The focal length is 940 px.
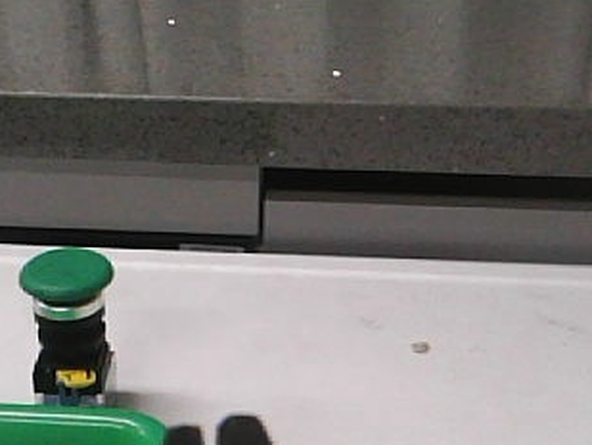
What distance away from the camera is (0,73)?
542 mm

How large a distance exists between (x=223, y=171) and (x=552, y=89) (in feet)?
0.61

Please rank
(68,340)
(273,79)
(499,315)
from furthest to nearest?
1. (273,79)
2. (499,315)
3. (68,340)

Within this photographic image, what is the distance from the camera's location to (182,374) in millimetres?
448

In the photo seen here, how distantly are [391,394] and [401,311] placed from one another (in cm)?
7.2

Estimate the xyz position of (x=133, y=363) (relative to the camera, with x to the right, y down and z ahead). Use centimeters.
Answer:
(-7.9, 6.9, 45.4)

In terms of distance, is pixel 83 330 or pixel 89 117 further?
pixel 89 117

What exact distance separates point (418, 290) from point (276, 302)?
0.259ft

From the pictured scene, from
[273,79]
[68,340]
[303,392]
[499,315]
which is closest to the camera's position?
[68,340]

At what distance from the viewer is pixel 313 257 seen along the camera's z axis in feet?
1.82

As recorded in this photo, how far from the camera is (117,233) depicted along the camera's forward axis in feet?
1.86

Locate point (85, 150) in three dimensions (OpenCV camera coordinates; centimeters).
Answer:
(-11.8, -4.1, 52.3)

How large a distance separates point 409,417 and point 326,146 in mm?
162

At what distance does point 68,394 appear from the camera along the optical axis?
384mm

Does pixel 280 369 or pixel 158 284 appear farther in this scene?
pixel 158 284

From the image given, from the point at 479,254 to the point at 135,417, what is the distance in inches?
10.38

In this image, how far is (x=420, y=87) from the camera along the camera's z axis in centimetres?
53.6

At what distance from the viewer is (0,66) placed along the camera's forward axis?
55.3 centimetres

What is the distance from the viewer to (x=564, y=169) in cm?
52.3

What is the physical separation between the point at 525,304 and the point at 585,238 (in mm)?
68

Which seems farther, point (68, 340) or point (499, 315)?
point (499, 315)

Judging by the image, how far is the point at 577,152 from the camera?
1.700 ft

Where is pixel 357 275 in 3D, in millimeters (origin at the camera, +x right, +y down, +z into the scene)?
(34, 30, 539)
